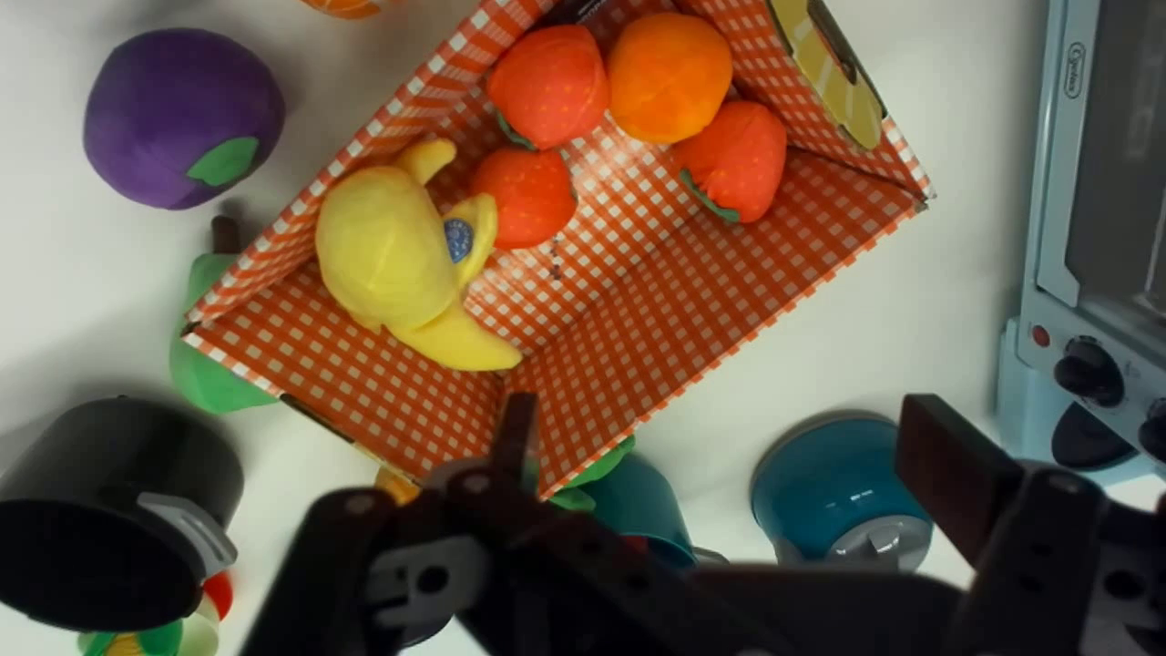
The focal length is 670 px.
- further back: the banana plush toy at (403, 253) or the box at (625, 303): the box
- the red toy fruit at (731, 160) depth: 30.9 cm
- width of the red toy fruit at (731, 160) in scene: 5.1 cm
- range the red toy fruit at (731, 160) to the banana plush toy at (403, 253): 15.5 cm
